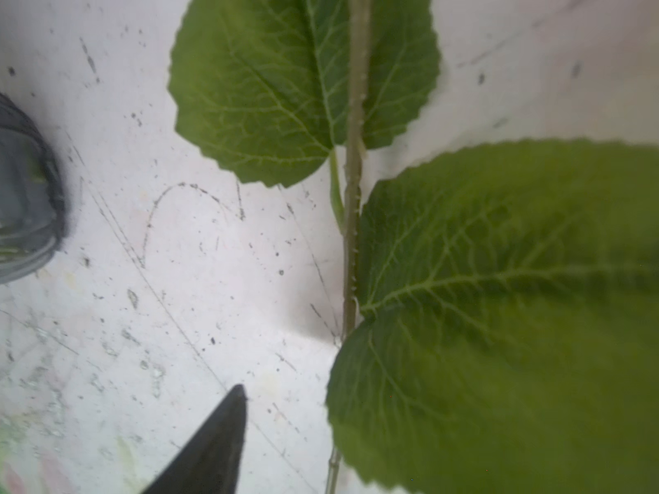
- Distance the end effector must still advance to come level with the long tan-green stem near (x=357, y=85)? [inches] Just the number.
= 0.7
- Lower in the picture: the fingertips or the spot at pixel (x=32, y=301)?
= The fingertips.
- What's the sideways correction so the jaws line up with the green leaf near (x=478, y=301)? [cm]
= 2.7 right
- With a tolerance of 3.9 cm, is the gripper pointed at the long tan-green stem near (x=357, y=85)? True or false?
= False.
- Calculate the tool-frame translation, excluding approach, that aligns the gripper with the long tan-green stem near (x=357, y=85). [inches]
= 0.2 right; 3.5 up
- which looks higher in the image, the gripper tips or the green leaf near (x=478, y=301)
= The green leaf near (x=478, y=301).
